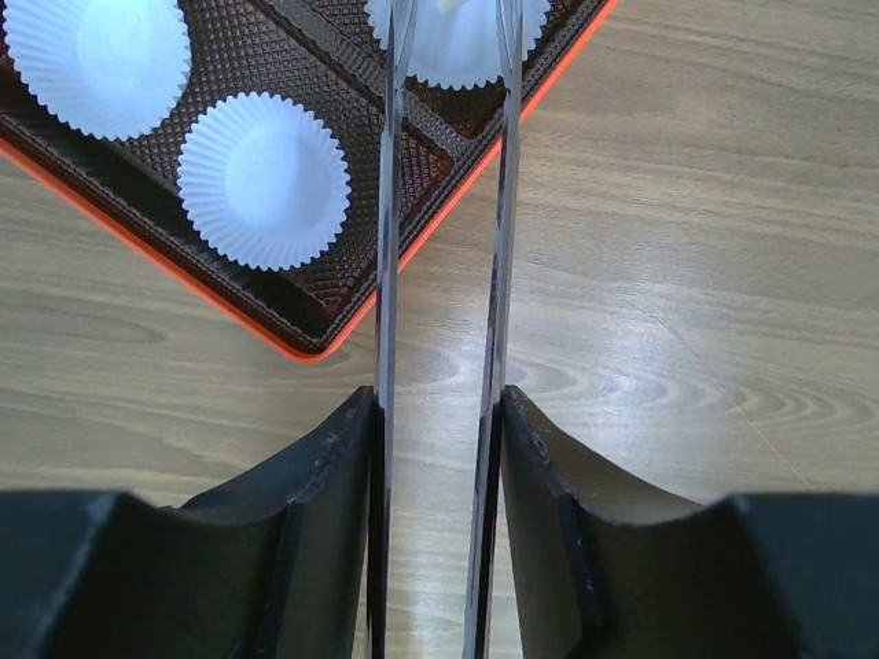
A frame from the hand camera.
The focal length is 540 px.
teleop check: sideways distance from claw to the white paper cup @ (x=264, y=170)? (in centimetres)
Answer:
7.2 centimeters to the left
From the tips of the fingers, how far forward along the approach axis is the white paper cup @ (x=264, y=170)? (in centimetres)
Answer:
~11.1 centimeters
